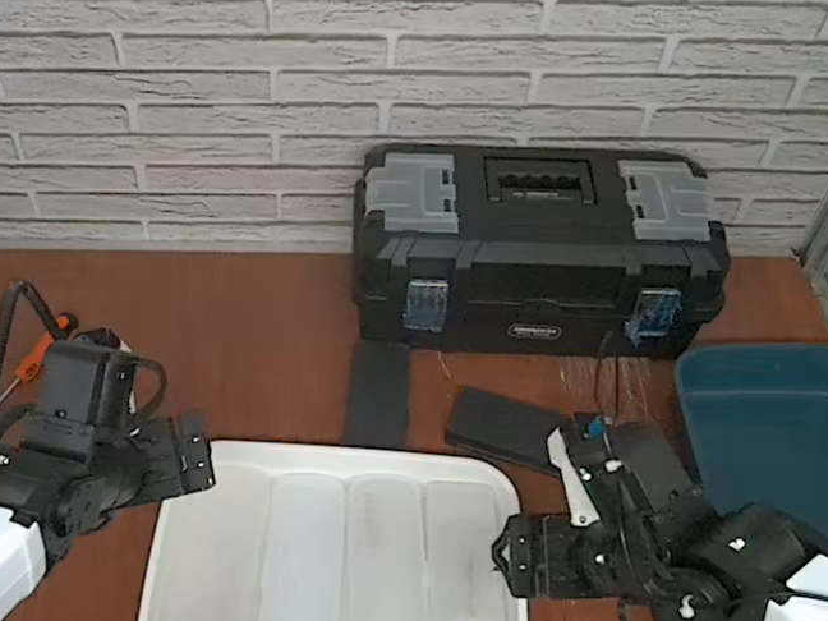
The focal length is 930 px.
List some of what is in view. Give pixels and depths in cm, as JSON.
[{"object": "black plastic toolbox", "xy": [460, 247], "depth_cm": 99.8}]
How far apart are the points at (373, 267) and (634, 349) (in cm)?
30.8
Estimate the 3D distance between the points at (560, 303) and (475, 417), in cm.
15.9
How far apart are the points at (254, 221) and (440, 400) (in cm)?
36.2
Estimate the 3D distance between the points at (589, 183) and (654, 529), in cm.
54.4
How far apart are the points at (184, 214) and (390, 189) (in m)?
0.317
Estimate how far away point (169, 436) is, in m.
0.744
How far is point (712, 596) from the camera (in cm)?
56.4
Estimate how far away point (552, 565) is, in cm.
72.6
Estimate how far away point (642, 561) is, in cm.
64.6
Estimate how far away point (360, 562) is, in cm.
92.4
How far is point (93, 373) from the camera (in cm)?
62.7
